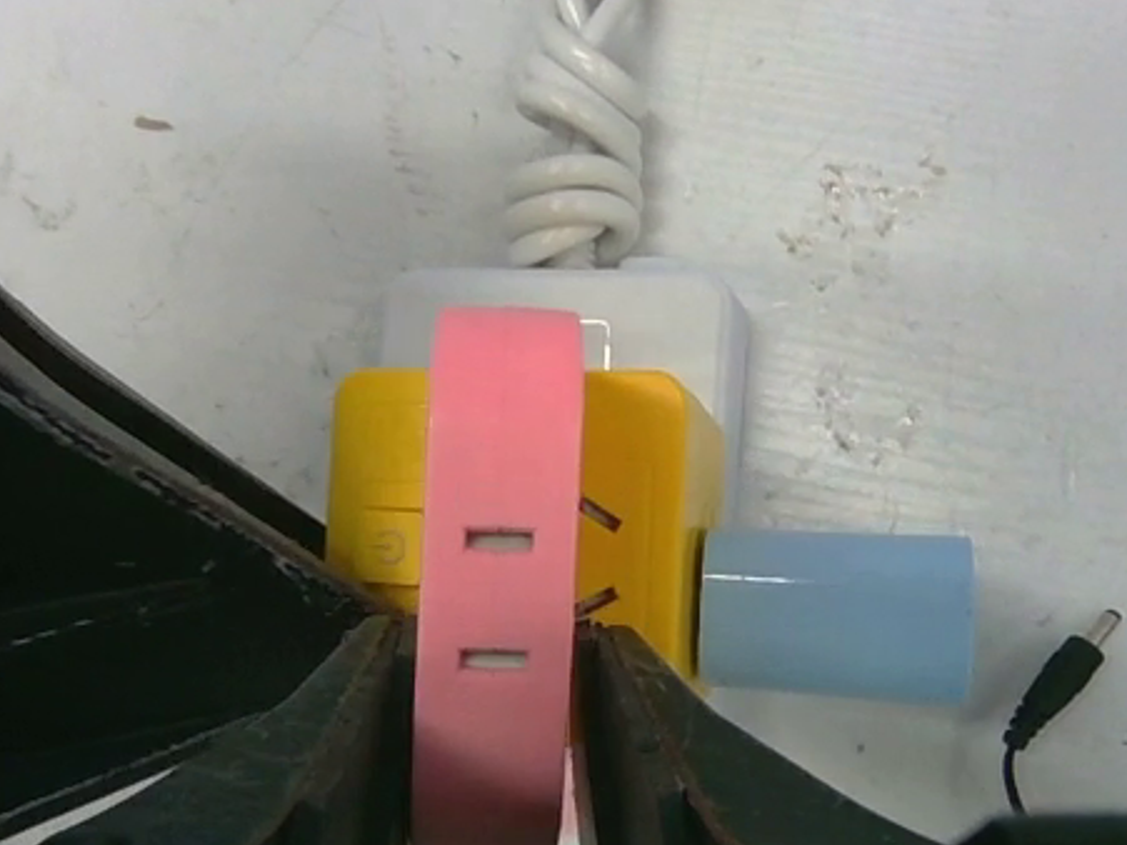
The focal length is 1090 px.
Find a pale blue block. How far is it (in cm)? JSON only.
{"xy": [840, 616], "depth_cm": 17.1}
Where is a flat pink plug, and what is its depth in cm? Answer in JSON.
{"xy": [496, 583], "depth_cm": 11.8}
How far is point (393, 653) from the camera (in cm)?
12.7
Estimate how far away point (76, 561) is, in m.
0.143
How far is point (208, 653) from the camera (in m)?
0.157
